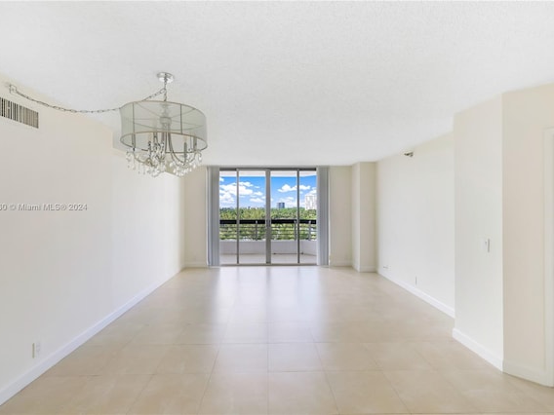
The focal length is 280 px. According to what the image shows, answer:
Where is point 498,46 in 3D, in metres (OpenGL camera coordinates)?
(1.36, 0.99, -1.73)

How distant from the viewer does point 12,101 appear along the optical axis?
6.89 feet

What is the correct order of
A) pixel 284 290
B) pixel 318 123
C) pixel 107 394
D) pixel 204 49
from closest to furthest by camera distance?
1. pixel 204 49
2. pixel 107 394
3. pixel 318 123
4. pixel 284 290

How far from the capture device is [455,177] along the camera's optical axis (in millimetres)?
2994

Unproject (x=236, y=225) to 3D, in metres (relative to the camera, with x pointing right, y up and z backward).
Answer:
(-1.08, -0.48, -7.40)

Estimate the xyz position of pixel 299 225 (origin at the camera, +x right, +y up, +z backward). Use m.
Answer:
(0.62, -0.49, -7.55)

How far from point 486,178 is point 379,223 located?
352 cm

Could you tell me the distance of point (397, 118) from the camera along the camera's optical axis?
310cm

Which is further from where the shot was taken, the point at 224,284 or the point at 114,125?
the point at 224,284

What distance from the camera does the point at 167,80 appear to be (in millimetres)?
2109

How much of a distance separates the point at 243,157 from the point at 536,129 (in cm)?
415

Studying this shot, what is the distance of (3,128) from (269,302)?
3578mm

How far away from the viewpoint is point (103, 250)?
3.31 meters

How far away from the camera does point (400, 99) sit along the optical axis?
2.57 metres

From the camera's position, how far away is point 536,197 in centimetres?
230

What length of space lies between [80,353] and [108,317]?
717 mm

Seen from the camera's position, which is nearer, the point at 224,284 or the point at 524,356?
the point at 524,356

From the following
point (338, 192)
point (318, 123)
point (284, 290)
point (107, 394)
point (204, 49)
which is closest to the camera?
point (204, 49)

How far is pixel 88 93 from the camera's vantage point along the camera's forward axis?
2.36 meters

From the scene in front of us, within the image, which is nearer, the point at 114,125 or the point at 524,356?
the point at 524,356

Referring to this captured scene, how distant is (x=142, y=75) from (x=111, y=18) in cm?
61

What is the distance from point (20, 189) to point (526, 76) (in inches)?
157

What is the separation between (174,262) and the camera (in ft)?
19.5
